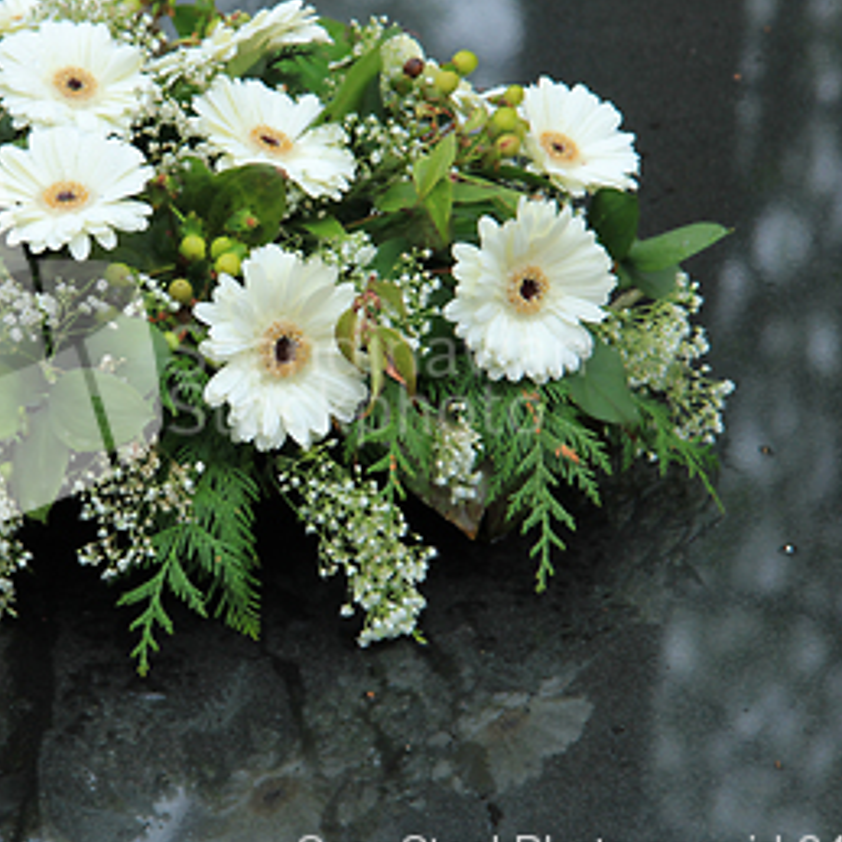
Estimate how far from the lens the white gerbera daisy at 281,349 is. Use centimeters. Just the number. 83.3
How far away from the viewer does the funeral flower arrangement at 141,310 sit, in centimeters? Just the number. 84.1
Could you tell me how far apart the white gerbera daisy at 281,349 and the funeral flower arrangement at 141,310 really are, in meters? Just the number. 0.065
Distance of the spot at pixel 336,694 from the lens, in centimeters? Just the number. 89.6
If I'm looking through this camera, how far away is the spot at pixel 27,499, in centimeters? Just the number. 85.0
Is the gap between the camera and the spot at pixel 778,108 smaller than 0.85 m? No.
